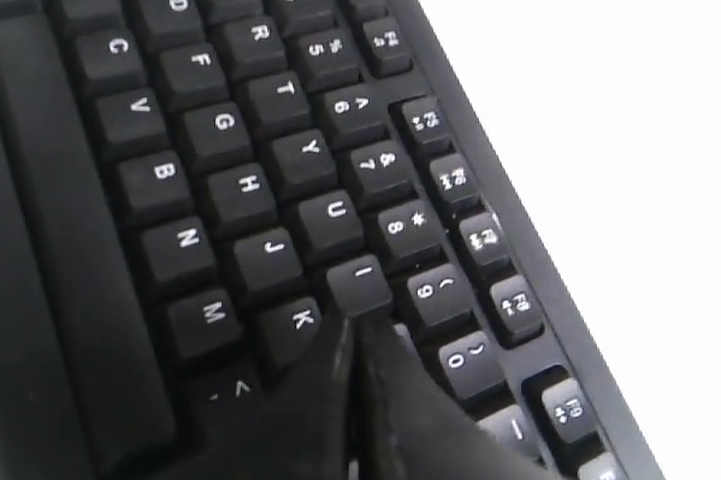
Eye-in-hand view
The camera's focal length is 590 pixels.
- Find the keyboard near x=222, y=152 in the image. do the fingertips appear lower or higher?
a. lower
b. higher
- a.
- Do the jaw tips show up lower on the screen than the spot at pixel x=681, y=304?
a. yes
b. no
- a.
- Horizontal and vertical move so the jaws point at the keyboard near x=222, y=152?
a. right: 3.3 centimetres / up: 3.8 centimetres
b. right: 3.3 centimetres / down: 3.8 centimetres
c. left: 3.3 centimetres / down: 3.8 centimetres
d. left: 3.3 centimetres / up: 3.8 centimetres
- d.
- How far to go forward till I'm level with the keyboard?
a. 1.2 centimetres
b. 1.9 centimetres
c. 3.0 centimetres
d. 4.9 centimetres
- d.
